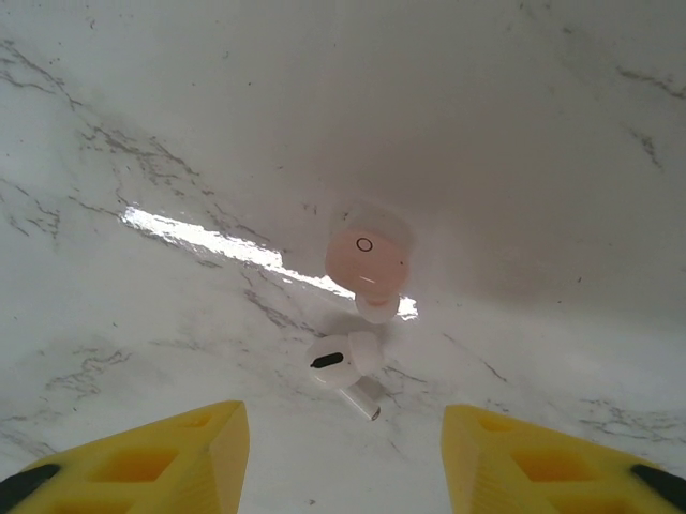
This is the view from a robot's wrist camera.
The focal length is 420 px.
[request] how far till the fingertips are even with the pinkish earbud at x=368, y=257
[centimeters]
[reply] 2.3 centimeters
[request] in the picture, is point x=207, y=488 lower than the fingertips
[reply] yes
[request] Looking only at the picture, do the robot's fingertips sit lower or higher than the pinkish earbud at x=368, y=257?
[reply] lower
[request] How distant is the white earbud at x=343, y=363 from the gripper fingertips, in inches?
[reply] 0.9 inches
